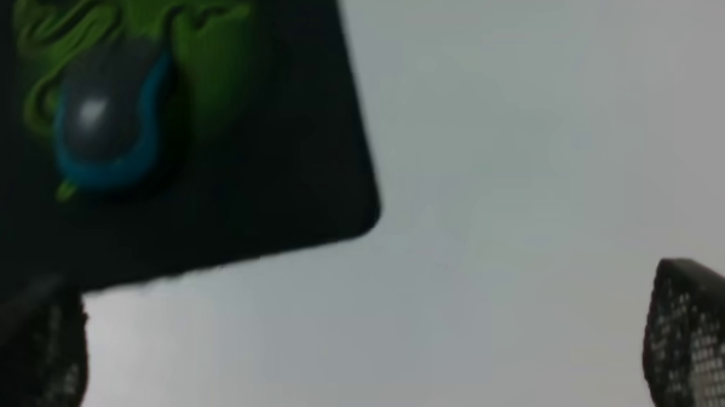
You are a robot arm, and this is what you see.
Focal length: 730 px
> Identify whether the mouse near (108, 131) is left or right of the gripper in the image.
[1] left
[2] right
1
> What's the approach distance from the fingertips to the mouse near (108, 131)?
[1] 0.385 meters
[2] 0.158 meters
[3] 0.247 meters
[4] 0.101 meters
3
